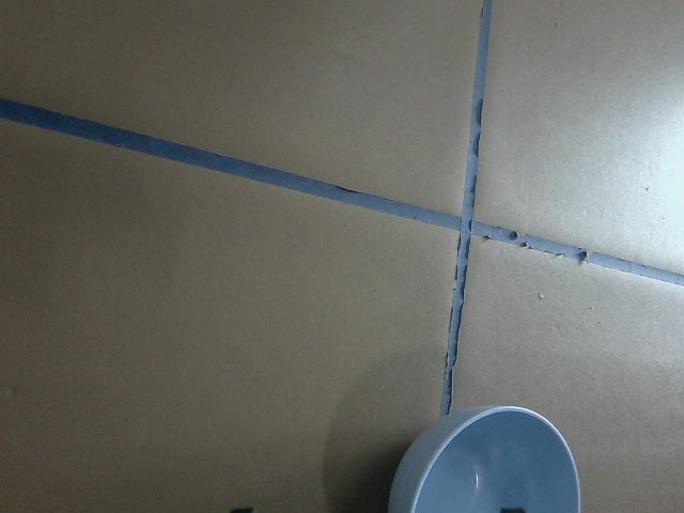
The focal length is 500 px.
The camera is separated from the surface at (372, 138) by 33 cm.
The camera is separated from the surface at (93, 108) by 26 cm.
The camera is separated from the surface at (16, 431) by 24 cm.
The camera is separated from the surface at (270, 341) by 29 cm.
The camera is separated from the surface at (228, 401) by 28 cm.
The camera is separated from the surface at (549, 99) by 40 cm.
